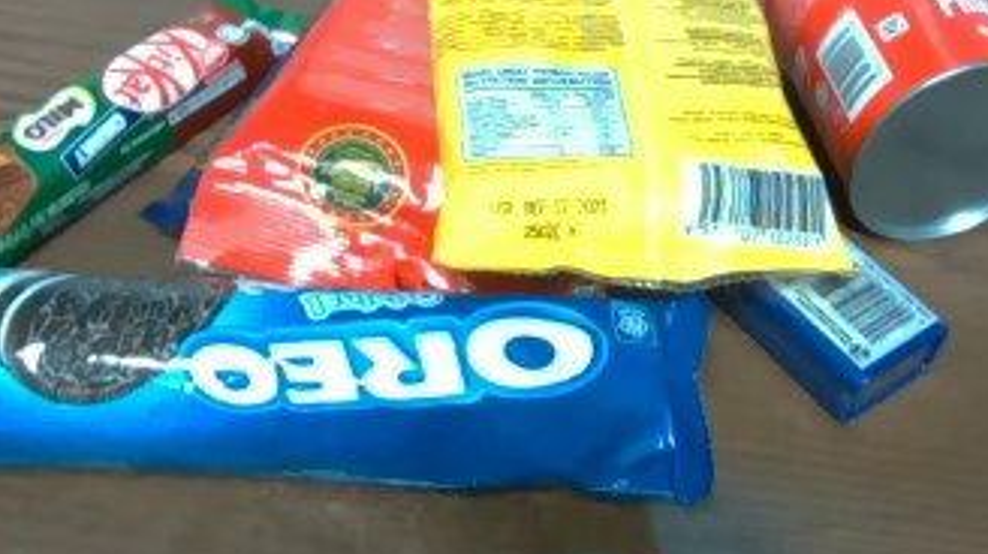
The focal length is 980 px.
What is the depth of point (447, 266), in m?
0.235
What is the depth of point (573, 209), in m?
0.238
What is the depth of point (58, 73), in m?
0.315
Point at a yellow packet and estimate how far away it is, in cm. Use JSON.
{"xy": [597, 58], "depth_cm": 26.2}
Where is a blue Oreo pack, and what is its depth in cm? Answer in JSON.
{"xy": [308, 368], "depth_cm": 21.2}
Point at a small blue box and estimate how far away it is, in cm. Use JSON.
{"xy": [844, 329], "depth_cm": 26.5}
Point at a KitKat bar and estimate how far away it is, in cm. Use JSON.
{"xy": [94, 127], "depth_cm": 27.4}
